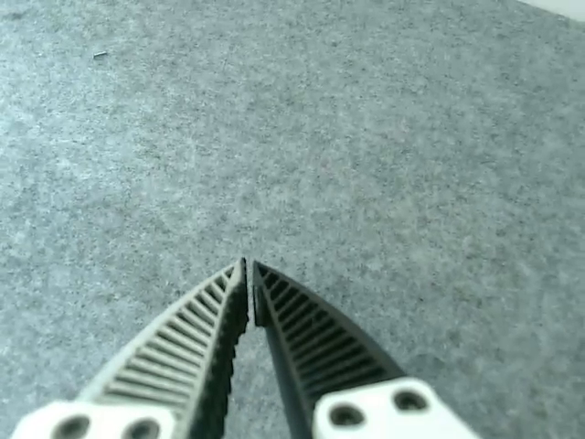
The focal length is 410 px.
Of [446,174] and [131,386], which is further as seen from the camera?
[446,174]

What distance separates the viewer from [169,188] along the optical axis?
0.205 meters

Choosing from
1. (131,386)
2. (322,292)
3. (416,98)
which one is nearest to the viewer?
(131,386)

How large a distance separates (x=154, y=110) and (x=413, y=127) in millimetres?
144

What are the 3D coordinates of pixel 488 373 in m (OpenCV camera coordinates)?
(0.084, 0.065, 0.176)

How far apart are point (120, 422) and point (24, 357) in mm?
128

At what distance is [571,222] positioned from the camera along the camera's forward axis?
8.36 inches

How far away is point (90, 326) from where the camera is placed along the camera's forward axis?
17.5cm

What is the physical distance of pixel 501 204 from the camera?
0.703 feet

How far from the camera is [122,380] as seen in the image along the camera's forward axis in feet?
0.275

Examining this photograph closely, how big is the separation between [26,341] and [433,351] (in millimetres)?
171

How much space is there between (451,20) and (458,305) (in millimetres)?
193

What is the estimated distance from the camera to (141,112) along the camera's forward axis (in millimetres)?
225

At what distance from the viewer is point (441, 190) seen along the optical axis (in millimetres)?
216

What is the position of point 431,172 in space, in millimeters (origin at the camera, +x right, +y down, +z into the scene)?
(75, -26, 220)

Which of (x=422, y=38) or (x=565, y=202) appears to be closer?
(x=565, y=202)

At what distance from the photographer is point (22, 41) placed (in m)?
0.242

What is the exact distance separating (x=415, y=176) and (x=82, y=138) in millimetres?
175

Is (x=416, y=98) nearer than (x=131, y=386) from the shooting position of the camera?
No

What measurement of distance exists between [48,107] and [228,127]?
97 millimetres

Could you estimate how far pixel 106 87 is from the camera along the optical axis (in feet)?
0.758

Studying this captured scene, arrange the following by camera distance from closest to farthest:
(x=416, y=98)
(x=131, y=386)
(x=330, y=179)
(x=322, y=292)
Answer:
(x=131, y=386) < (x=322, y=292) < (x=330, y=179) < (x=416, y=98)

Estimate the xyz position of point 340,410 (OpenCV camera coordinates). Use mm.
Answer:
(9, 33, 73)
